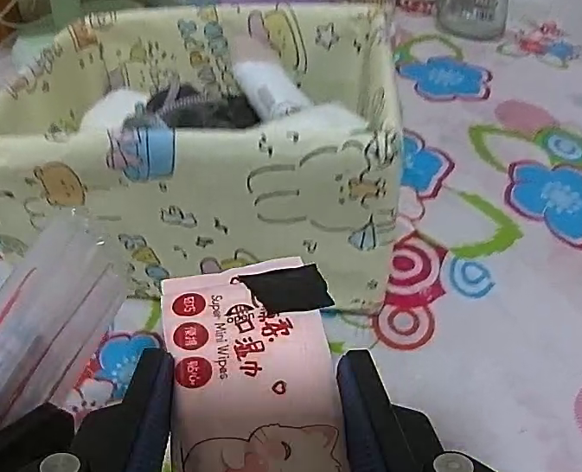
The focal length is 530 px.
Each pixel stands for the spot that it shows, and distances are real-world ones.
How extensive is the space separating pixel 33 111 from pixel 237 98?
0.112m

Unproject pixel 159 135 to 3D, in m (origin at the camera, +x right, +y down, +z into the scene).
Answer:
(-0.048, -0.037, 0.189)

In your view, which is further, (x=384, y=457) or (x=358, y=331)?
(x=358, y=331)

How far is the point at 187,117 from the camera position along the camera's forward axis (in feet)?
0.775

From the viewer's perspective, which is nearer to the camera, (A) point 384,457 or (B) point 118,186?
(A) point 384,457

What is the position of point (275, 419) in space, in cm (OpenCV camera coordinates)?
(-0.3, 4.0, 11.1)

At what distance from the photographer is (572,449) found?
0.619ft

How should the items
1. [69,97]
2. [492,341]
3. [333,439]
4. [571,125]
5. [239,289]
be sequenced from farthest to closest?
[571,125], [69,97], [492,341], [239,289], [333,439]

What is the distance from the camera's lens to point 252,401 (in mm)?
114

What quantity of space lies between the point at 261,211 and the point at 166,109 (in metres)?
0.074

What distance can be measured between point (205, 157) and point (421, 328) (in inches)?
5.01

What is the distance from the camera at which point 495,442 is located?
196 millimetres

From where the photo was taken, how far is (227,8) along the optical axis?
30.0 centimetres

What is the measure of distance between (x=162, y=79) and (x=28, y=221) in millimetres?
149

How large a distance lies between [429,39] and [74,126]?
1.189 ft

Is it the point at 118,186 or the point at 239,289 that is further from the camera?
the point at 118,186

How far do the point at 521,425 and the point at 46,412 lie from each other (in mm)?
182

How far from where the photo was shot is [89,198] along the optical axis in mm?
209

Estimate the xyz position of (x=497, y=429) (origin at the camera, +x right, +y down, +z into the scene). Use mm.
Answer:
(87, 80, 200)

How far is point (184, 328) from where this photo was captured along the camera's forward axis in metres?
0.127

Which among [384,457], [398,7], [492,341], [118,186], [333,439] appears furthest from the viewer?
[398,7]

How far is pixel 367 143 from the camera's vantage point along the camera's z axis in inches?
7.26

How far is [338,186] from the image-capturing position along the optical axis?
0.196 metres
